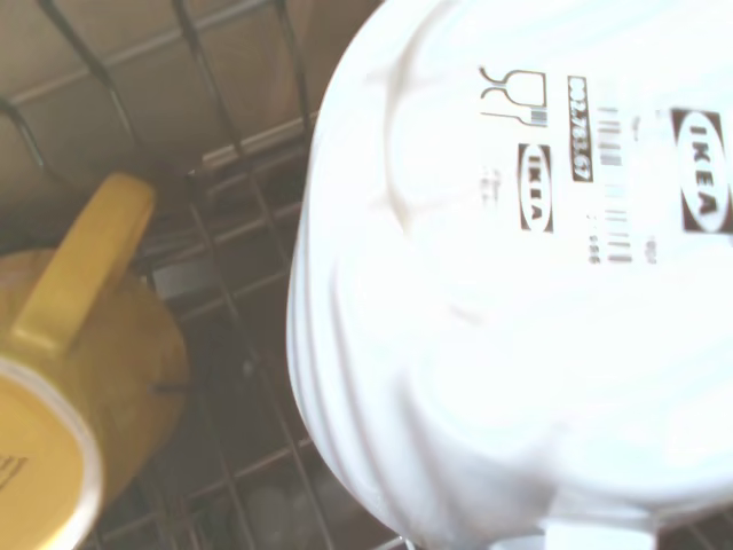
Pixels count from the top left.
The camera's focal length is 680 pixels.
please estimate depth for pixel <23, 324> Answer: 22.6 centimetres
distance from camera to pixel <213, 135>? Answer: 30.6 centimetres
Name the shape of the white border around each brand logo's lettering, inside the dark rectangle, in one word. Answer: Oval
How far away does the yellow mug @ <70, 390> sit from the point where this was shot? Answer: 22.1 centimetres
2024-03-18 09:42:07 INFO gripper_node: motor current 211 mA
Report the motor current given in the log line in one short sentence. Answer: The motor current is 211 mA.
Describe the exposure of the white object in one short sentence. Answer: The white object is overexposed, with much of its surface washed out.
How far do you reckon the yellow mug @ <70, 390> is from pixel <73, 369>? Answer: 0.9 centimetres
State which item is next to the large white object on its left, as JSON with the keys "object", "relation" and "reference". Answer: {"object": "yellow mug", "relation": "next to", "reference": "large white object"}
